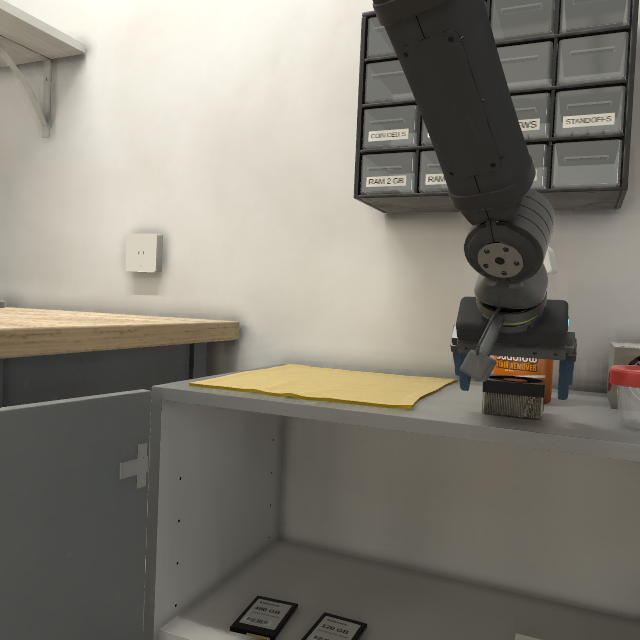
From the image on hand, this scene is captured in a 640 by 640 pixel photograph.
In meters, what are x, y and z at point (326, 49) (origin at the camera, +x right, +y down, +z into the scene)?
(0.013, -0.528, 1.164)

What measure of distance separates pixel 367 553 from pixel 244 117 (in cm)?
90.2

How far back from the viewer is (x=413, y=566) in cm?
108.6

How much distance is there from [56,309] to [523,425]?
1.182 m

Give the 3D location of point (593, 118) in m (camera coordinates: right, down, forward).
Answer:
(0.381, -0.281, 0.831)

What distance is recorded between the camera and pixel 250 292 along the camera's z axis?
1239 mm

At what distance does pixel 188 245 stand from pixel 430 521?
75.0 centimetres

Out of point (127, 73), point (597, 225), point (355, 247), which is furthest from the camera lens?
point (127, 73)

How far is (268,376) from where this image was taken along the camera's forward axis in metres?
0.971

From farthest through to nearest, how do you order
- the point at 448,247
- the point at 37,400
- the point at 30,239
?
the point at 30,239 > the point at 448,247 > the point at 37,400

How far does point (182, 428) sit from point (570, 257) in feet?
2.244

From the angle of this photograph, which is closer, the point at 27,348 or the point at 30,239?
the point at 27,348

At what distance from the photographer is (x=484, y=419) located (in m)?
0.699

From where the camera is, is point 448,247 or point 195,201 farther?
point 195,201

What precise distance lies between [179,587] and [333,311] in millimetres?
551

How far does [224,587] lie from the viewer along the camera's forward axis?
98.9 cm

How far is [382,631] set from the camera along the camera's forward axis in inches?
34.52

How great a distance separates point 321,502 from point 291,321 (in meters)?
0.359

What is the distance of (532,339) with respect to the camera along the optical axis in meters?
0.619

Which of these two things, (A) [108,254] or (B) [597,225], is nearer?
(B) [597,225]

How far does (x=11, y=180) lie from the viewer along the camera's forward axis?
4.963 ft

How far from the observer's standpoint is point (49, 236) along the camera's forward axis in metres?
1.463

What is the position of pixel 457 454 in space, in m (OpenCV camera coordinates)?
(0.243, 0.237, 1.052)
